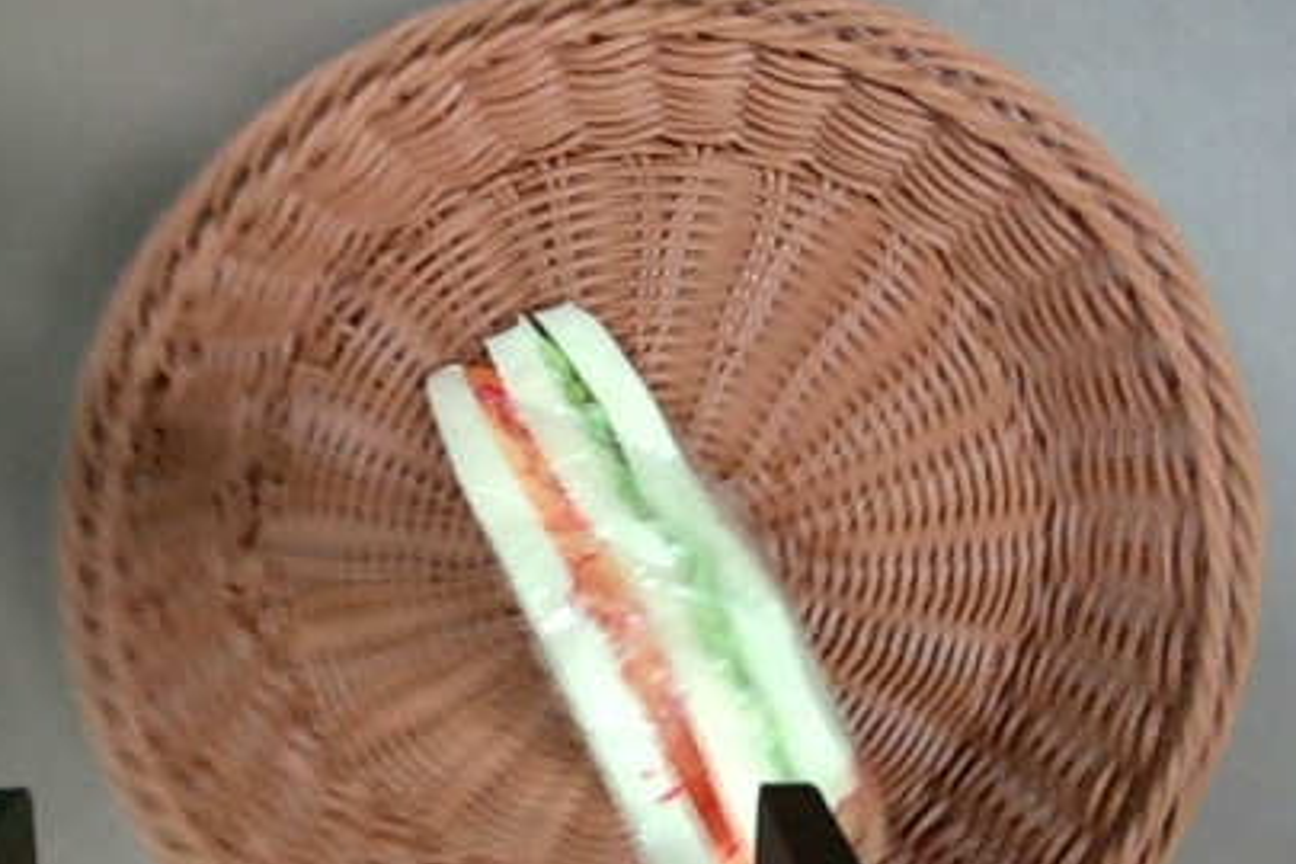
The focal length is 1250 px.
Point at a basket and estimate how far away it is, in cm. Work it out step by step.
Pixel: (910, 315)
Endpoints: (96, 741), (1211, 308)
Apparent span = √((1211 - 96)² + (741 - 308)²) = 1196 px
True span ≈ 28.9 cm
Depth = focal length · true span / apparent span = 1250 · 28.9 / 1196 = 30.2 cm
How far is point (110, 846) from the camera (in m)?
0.383
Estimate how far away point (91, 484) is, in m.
0.301
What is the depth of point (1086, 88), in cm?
32.6
